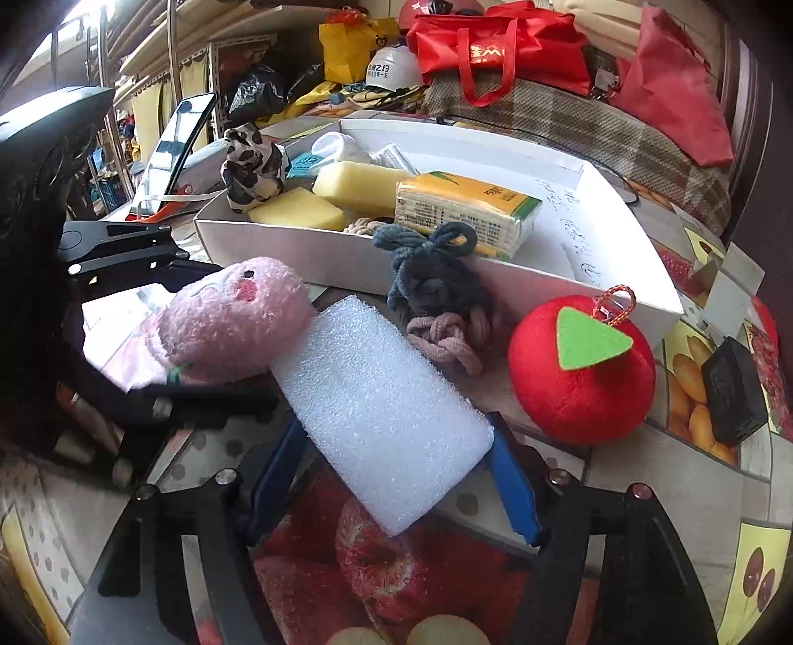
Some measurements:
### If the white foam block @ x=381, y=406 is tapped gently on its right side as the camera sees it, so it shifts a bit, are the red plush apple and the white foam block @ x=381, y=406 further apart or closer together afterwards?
further apart

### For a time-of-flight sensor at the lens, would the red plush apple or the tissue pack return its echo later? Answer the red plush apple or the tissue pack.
the tissue pack

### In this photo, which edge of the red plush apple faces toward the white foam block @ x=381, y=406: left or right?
left

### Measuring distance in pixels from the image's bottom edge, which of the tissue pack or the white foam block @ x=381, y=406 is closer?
the white foam block

